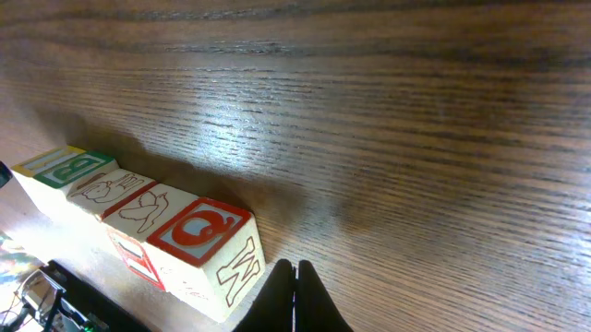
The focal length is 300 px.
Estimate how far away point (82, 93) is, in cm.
14.1
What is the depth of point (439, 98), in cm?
6.0
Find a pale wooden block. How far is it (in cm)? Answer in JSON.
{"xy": [214, 270], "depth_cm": 9.9}
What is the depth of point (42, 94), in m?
0.17
